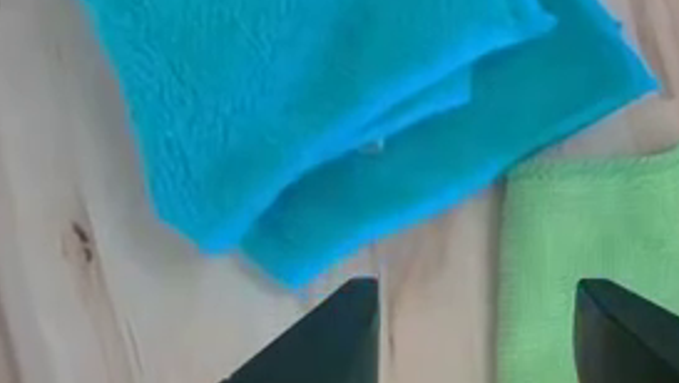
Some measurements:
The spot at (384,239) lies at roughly 0.249 m from the camera.
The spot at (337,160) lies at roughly 0.239 m from the camera.
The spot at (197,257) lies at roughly 0.235 m from the camera.
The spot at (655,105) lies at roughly 0.278 m from the camera.
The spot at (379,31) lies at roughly 0.248 m from the camera.
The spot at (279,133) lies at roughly 0.233 m from the camera.
